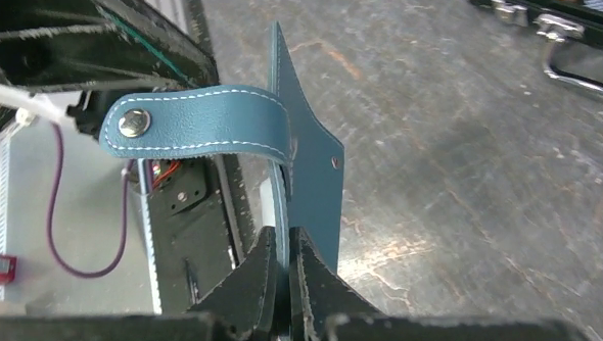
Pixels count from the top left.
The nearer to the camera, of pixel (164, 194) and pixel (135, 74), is pixel (135, 74).
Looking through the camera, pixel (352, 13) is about 49.6 centimeters away.
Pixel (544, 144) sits 35.5 centimeters from the camera.
